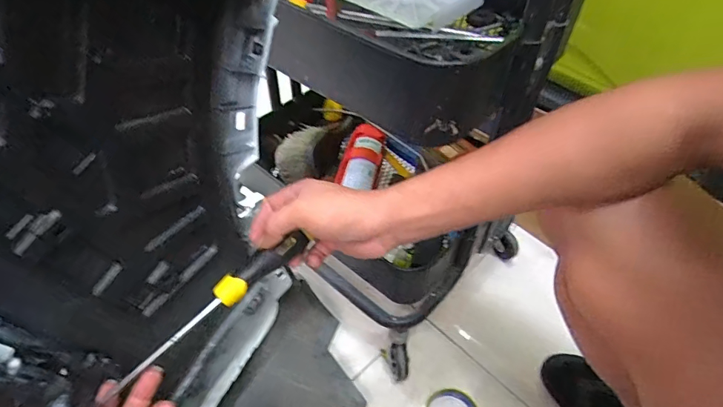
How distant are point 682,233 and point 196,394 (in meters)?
0.530

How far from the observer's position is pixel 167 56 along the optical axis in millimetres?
353

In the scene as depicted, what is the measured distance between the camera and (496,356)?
717 mm

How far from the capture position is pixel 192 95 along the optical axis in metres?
0.389

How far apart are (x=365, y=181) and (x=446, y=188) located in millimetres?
334

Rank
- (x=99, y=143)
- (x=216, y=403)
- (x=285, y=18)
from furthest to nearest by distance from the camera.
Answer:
(x=216, y=403)
(x=285, y=18)
(x=99, y=143)

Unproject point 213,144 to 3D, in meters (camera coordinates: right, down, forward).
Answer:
(-0.146, -0.058, 0.429)

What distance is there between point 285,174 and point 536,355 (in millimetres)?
524

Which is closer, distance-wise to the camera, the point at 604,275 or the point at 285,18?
the point at 604,275

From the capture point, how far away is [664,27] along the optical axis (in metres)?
0.879

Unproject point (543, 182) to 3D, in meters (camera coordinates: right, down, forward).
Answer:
(0.143, -0.017, 0.346)

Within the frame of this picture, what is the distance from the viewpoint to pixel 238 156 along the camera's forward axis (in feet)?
1.487

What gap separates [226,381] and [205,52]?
0.404m

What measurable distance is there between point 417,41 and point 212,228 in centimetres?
32.5

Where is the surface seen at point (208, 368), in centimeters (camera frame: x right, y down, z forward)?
(-19.0, 20.4, 53.3)

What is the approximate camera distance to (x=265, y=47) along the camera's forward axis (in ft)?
1.350

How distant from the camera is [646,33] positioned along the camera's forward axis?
34.59 inches

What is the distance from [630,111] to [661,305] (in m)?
0.165

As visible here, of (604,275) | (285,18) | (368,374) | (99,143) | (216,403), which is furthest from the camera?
(368,374)

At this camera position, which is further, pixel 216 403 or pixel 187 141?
pixel 216 403

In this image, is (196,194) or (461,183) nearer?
(461,183)

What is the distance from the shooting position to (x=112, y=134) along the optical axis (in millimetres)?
345

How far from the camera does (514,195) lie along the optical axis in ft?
1.156
